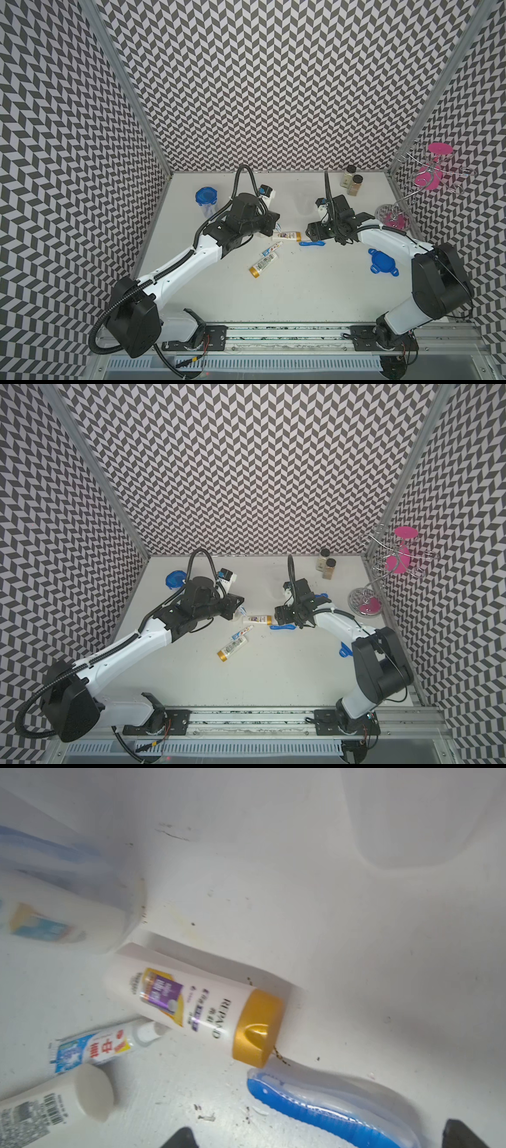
**How far do you reckon the loose toothbrush seen at (x=336, y=1118) is from the point at (x=98, y=1113)?
(a) 285 mm
(b) 159 mm
(c) 920 mm
(d) 512 mm**
b

**Need to know the nearer one: the point at (x=61, y=1077) or the point at (x=462, y=771).
(a) the point at (x=61, y=1077)
(b) the point at (x=462, y=771)**
b

**What depth would a depth sensor at the camera report for the loose toothbrush seen at (x=336, y=1118)?
(a) 592 mm
(b) 376 mm
(c) 239 mm
(d) 152 mm**
d

**how far away is the point at (x=98, y=1113) from the camera in this shot
(a) 208 mm
(b) 95 mm**
a

**distance camera the empty cup seen at (x=407, y=838)
(a) 338 mm
(b) 171 mm**
b

